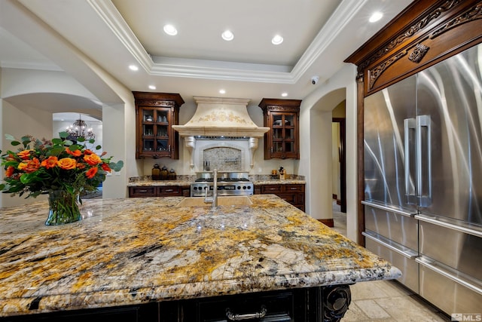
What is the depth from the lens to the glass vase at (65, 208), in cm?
110.4
